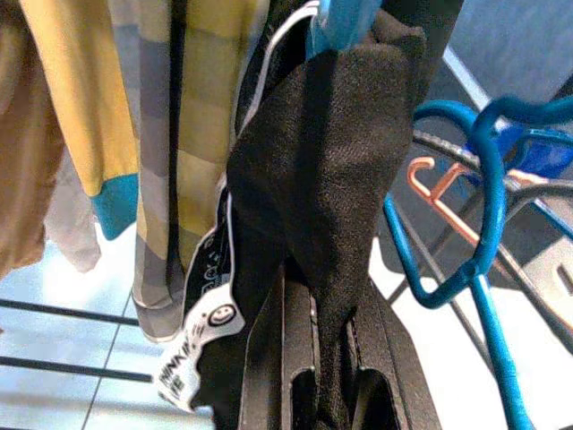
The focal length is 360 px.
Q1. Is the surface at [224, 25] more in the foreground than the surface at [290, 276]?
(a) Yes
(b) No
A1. b

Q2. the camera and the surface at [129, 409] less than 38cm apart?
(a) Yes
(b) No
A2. b

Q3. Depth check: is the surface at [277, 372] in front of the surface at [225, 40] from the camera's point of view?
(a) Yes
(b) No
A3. a

